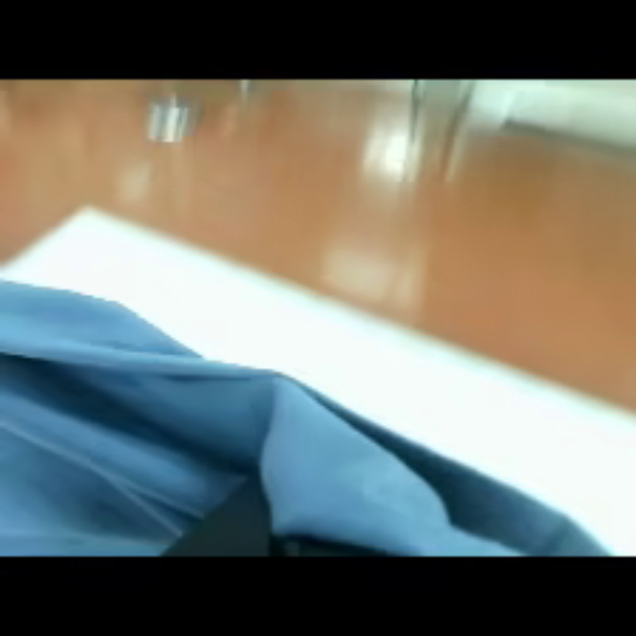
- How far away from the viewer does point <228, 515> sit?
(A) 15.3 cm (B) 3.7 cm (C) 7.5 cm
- (A)
